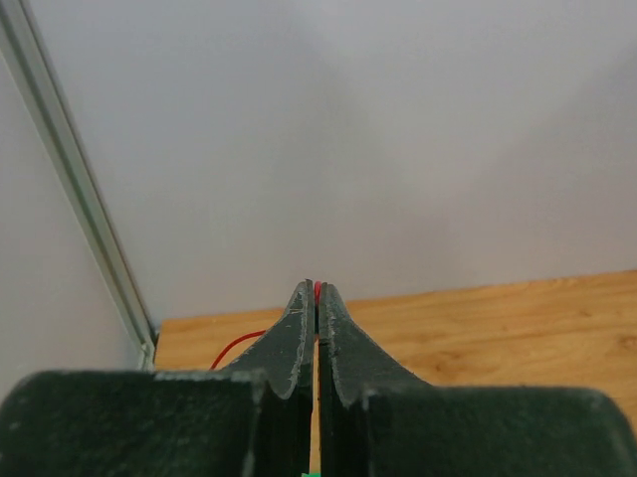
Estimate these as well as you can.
distance camera the point at (545, 342)
Reply in plain English. The point at (545, 342) lies at roughly 67.2 centimetres from the camera.
How far off is the point at (87, 241) from whoever took this picture? Reply in plain English. The photo places the point at (87, 241) at a depth of 56.3 centimetres.
At what distance from the camera does the point at (506, 322) appear? Reply in plain English. The point at (506, 322) appears at a camera distance of 70.4 centimetres.
As seen in the photo, which lies farther from the camera: the point at (270, 199) or the point at (420, 290)? Reply in plain English. Checking the point at (270, 199) against the point at (420, 290), the farther from the camera turns out to be the point at (420, 290).
Find out if the point at (294, 366) is farther than 4.9 centimetres from the camera Yes
Give the depth of the point at (194, 109) relative to the camera. Reply in plain English. The z-distance from the camera to the point at (194, 109) is 51.3 centimetres.
If you stretched a string from the point at (420, 290) straight to the point at (194, 109), how long would it be? Reply in plain English. The actual distance between the point at (420, 290) and the point at (194, 109) is close to 47.5 centimetres.
Between the point at (270, 199) and the point at (87, 241), how far is it? Reply in plain English. The straight-line distance between the point at (87, 241) and the point at (270, 199) is 24.7 centimetres.
